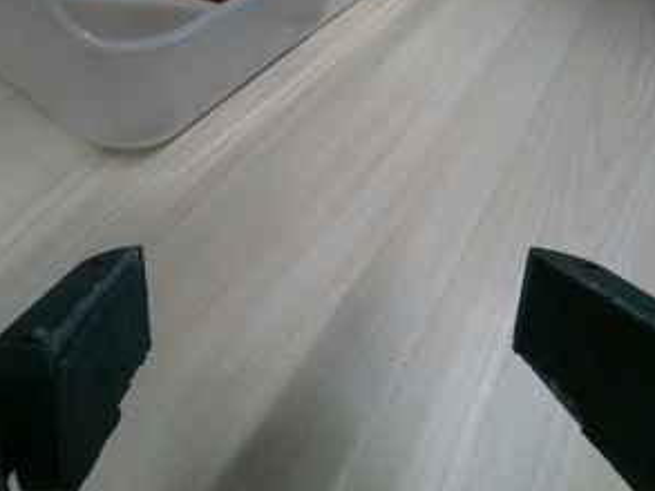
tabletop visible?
Yep.

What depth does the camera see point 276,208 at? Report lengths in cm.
It's roughly 16.5 cm from the lens.

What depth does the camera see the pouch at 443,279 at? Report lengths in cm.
I don't see the pouch anywhere in the frame.

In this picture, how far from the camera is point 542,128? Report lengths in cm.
About 22.3 cm from the camera.

